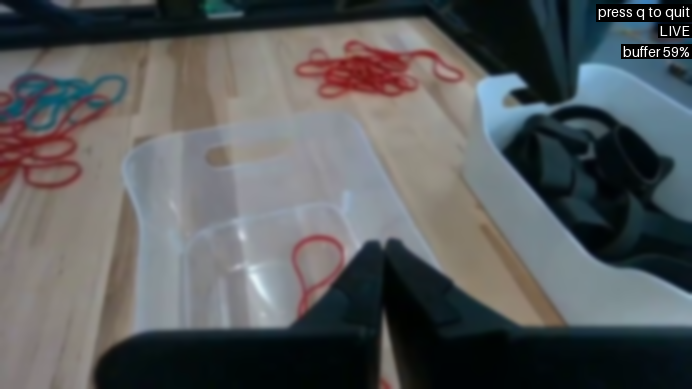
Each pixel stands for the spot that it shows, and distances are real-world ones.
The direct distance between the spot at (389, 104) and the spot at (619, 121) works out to 209 mm.
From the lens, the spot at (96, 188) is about 284 mm away.
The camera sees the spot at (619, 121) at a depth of 288 mm.
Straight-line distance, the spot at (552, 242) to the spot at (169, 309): 241 mm.
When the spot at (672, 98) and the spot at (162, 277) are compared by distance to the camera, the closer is the spot at (162, 277).
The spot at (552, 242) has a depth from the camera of 214 mm.
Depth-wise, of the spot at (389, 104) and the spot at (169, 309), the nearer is the spot at (169, 309).
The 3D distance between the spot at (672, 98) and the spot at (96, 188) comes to 2931 mm.
